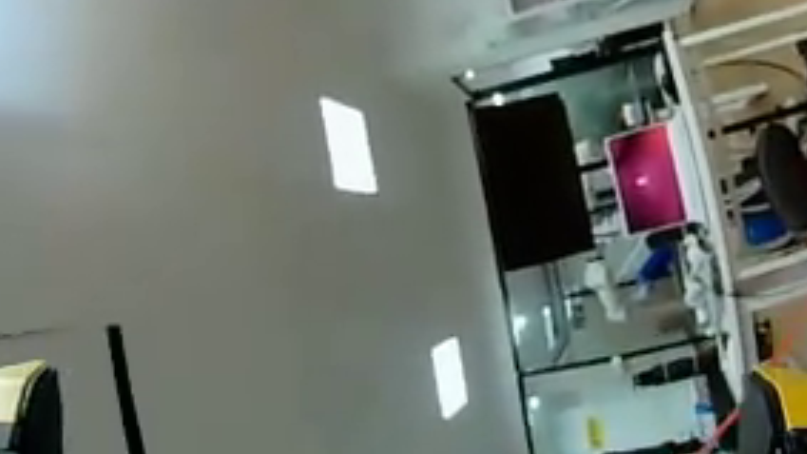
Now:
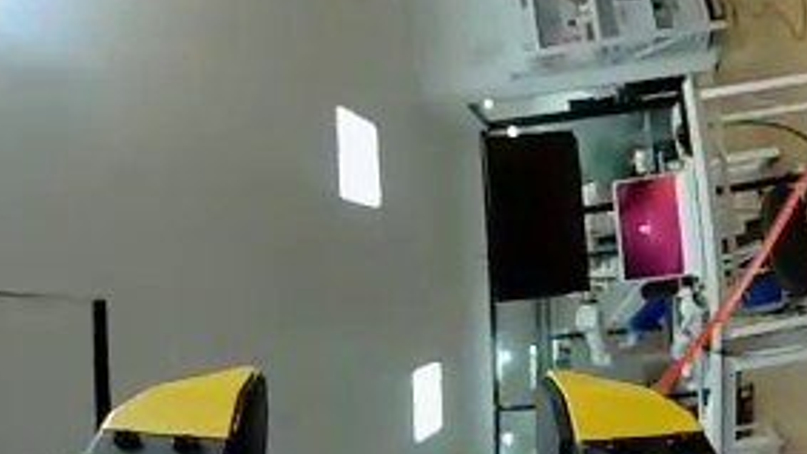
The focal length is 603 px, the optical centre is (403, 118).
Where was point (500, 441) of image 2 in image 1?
[527, 406]
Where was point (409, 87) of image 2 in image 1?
[388, 66]
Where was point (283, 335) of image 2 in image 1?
[295, 336]
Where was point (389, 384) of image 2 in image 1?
[408, 365]
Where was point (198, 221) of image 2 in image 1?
[199, 232]
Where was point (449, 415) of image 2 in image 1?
[473, 388]
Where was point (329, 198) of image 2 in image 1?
[323, 191]
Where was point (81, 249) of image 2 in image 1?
[87, 278]
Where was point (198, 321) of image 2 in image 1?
[213, 331]
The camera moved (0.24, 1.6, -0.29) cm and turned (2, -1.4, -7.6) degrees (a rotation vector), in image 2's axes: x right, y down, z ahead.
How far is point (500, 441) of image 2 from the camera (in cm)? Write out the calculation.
Match in image 1: (527, 406)
Lens distortion: too large to triangulate
Estimated depth ≈ 556.9 cm
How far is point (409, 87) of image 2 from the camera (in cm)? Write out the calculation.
Match in image 1: (388, 66)
Lens distortion: small
Without the rotation = (388, 66) rotated by (-2, 1.4, 7.6) degrees = (408, 87)
Shift in x = 408 - 409 = -1 px, too small to triangulate
Estimated depth ≈ 513.0 cm
